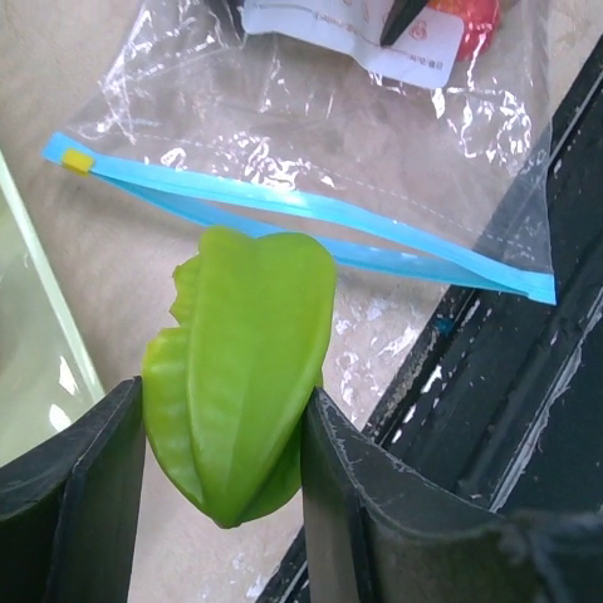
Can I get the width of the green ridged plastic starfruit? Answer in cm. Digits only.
4.4
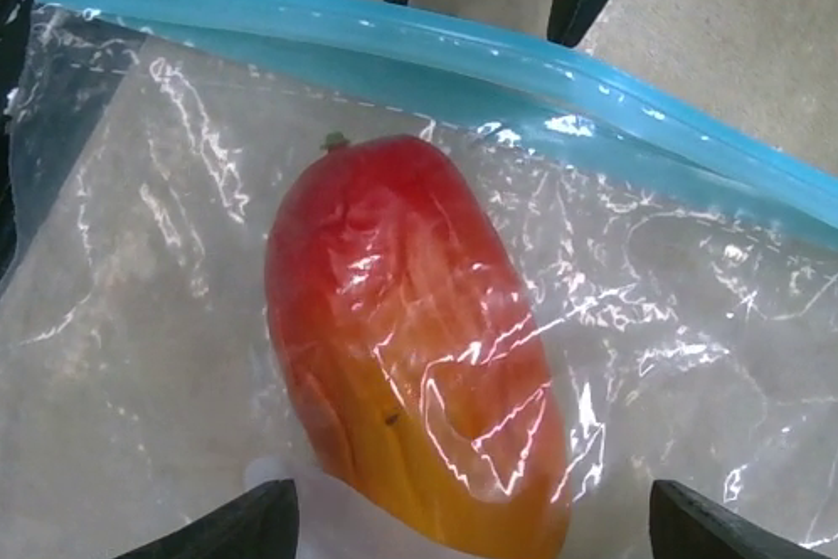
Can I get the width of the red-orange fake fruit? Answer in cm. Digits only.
5.0
